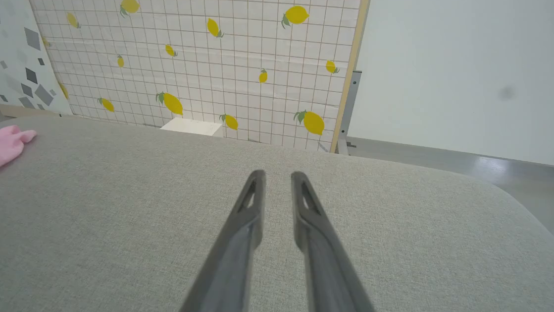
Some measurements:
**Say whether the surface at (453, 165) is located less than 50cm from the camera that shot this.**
no

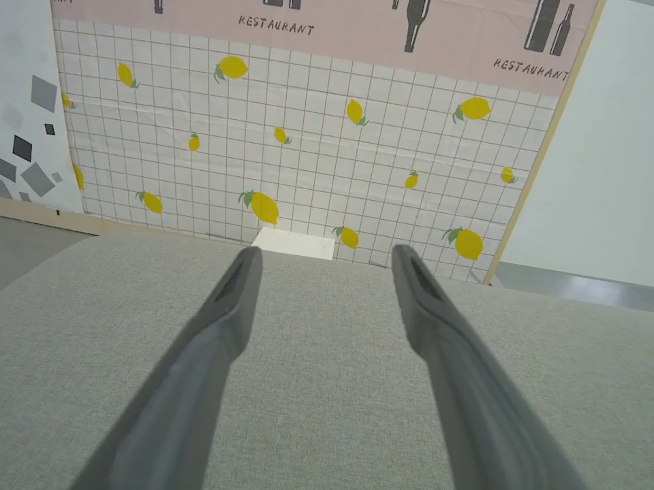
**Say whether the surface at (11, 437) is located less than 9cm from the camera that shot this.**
no

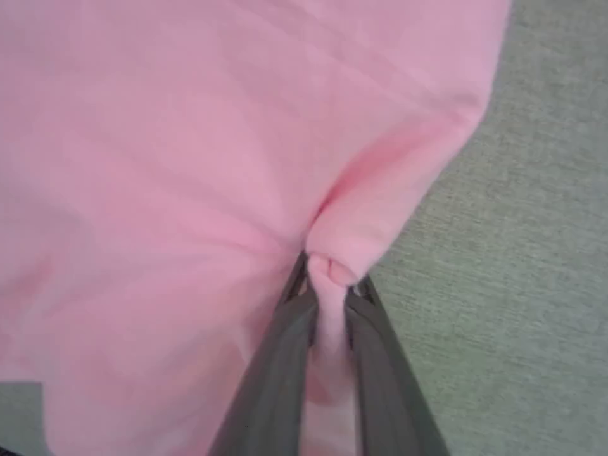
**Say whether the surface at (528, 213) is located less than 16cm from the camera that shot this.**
yes

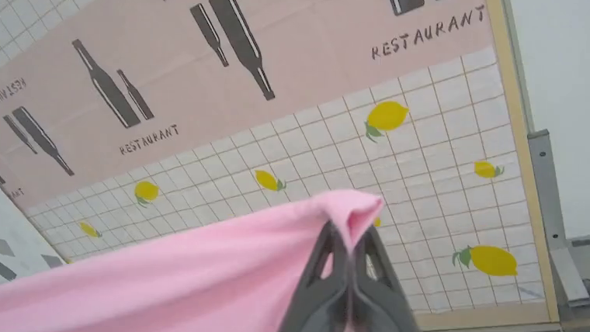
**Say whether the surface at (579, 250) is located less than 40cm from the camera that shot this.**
no

